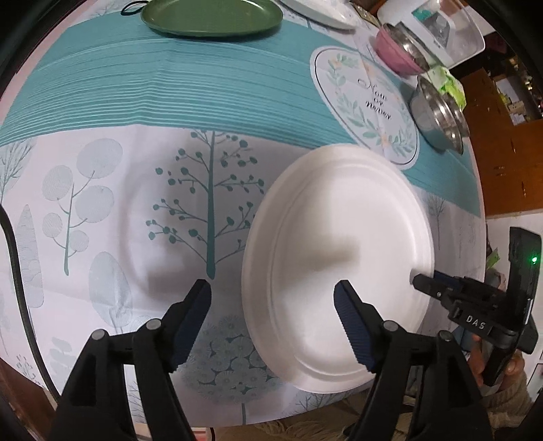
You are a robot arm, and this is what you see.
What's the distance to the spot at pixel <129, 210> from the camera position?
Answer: 11.6 centimetres
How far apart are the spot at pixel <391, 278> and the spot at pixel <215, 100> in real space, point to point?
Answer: 23.7 centimetres
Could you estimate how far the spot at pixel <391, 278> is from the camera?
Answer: 19.0 centimetres
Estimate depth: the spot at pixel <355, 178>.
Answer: 17.3 centimetres
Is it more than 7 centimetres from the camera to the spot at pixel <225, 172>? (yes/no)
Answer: Yes
